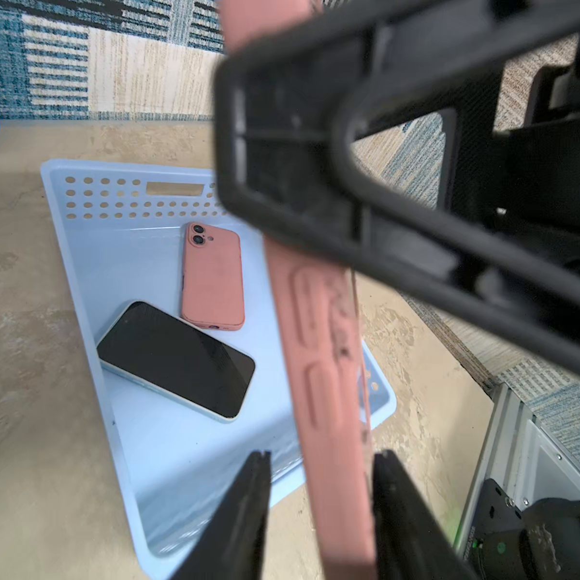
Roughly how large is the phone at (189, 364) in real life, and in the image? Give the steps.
Real size: about 14.2 cm
Opposite edges: (110, 328), (246, 390)
Size in pixels = sqrt((246 - 110)^2 + (390 - 328)^2) = 149 px
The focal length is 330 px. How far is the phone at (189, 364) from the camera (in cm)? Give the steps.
Distance from the camera = focal length * real size / size in pixels = 330 * 14.2 / 149 = 31.4 cm
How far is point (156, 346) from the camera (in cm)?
32.1
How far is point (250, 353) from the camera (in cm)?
37.9
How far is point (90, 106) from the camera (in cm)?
48.0
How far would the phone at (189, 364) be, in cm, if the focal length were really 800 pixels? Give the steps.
Distance from the camera = focal length * real size / size in pixels = 800 * 14.2 / 149 = 76.2 cm
